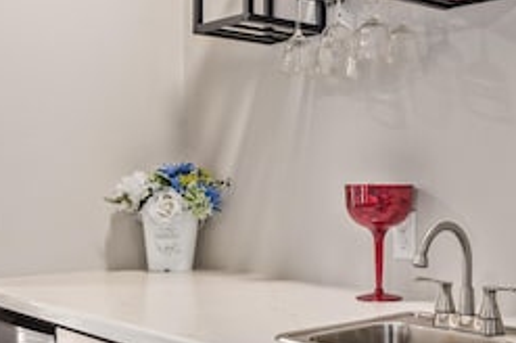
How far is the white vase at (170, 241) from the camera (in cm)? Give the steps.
Edge pixels: (175, 214), (175, 272)
Real size: about 17.1 cm
Size in pixels = 272 - 214 = 58 px
Focal length: about 830 px
Distance from the camera = focal length * real size / size in pixels = 830 * 17.1 / 58 = 244.7 cm
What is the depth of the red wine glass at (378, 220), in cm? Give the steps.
Edge pixels: (380, 183), (380, 302)
Real size: about 27.5 cm
Size in pixels = 302 - 183 = 119 px
Distance from the camera = focal length * real size / size in pixels = 830 * 27.5 / 119 = 191.8 cm
